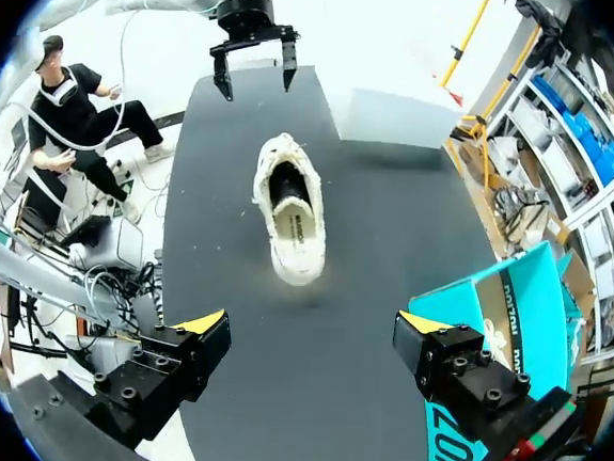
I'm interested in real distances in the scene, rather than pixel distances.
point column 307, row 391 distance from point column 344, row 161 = 0.421 meters
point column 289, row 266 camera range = 0.299 meters
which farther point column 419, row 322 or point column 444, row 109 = Point column 444, row 109
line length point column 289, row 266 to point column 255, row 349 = 0.132 meters
